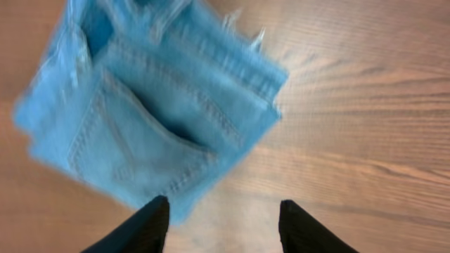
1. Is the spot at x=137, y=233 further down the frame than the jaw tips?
Yes.
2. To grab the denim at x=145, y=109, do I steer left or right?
From the hand's current position, the denim at x=145, y=109 is to the left.
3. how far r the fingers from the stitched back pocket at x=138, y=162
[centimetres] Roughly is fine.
The distance from the fingertips to the stitched back pocket at x=138, y=162 is 19 centimetres.
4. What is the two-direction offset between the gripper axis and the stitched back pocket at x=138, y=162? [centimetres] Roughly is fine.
The in-plane displacement from the gripper axis to the stitched back pocket at x=138, y=162 amounts to 10 centimetres to the left and 8 centimetres down.
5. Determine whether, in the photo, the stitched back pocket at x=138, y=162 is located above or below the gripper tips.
In the photo, the stitched back pocket at x=138, y=162 is above the gripper tips.
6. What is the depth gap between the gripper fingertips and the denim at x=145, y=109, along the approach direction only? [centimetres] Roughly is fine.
Along the tool axis, the denim at x=145, y=109 sits beyond the tool tip by 15 centimetres.
